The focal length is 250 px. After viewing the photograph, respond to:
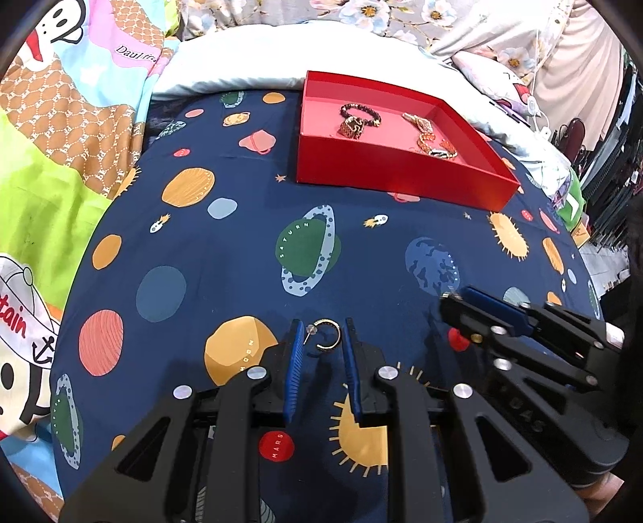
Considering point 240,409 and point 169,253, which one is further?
point 169,253

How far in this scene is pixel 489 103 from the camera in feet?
1.920

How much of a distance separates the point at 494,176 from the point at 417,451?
249mm

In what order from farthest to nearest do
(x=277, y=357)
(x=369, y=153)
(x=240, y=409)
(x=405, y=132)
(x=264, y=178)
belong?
(x=405, y=132), (x=264, y=178), (x=369, y=153), (x=277, y=357), (x=240, y=409)

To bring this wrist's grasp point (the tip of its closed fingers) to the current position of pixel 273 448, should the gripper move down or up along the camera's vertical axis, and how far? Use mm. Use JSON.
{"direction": "down", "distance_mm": 66}

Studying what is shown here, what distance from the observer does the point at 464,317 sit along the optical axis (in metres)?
0.126

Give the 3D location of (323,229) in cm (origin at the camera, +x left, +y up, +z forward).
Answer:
(-0.2, 2.4, 18.7)

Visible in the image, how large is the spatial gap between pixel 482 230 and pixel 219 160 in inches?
10.97

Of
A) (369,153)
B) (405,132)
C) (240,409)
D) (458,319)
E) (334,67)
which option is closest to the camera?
(240,409)

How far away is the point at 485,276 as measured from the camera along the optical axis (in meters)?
0.187

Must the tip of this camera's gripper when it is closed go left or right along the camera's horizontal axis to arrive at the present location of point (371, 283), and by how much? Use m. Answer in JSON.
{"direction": "right", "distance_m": 0.035}

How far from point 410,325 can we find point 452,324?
29 mm

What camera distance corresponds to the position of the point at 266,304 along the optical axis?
0.149 m

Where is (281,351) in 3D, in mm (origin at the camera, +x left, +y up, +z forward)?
(16, -36, 95)

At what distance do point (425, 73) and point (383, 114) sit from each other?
1.555ft

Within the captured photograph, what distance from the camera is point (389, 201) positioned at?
0.697 ft

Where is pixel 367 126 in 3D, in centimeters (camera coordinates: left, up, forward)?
(-6.3, 18.5, 29.9)

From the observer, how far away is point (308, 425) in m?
0.114

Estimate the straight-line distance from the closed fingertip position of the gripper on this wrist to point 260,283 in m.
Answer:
0.051

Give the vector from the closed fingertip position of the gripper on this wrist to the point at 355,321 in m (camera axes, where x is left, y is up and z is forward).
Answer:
(-0.021, -0.003, 0.021)

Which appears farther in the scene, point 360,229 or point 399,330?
point 360,229

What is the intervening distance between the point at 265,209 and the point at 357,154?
8.6 cm

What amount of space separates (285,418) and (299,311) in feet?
0.283

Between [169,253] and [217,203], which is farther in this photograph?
[217,203]

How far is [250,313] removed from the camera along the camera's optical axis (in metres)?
0.145

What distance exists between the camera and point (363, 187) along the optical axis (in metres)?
0.215

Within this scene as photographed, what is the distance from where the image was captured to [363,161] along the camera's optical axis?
19.0 cm
